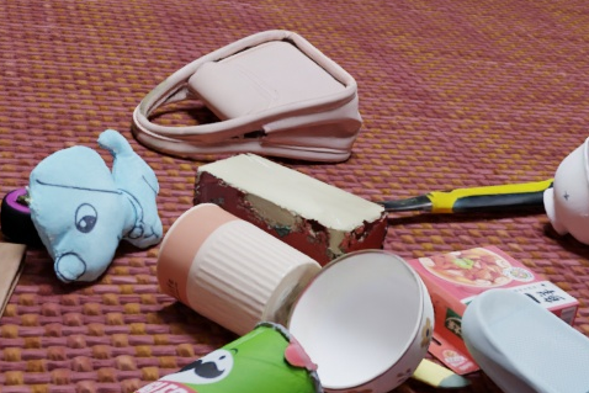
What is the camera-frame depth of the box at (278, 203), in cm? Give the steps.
Opposite edges: (198, 171), (382, 247)
Real size parallel to the image plane ≈ 17.8 cm
Size in pixels = √((382 − 198)² + (247 − 171)²) = 199 px
Focal length ≈ 1130 px
Distance = focal length × real size ÷ size in pixels = 1130 × 17.8 ÷ 199 = 101.1 cm
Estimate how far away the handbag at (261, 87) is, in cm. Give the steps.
Opposite edges: (133, 112), (362, 119)
Real size parallel to the image plane ≈ 24.9 cm
Size in pixels = √((362 − 133)² + (119 − 112)²) = 229 px
Distance = focal length × real size ÷ size in pixels = 1130 × 24.9 ÷ 229 = 122.9 cm
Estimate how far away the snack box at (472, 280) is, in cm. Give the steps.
Opposite edges: (429, 346), (577, 311)
Real size parallel to the image plane ≈ 12.8 cm
Size in pixels = √((577 − 429)² + (346 − 311)²) = 152 px
Distance = focal length × real size ÷ size in pixels = 1130 × 12.8 ÷ 152 = 95.2 cm
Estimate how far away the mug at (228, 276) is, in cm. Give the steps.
Opposite edges: (165, 234), (292, 307)
Real size parallel to the image plane ≈ 11.6 cm
Size in pixels = √((292 − 165)² + (307 − 234)²) = 146 px
Distance = focal length × real size ÷ size in pixels = 1130 × 11.6 ÷ 146 = 89.8 cm
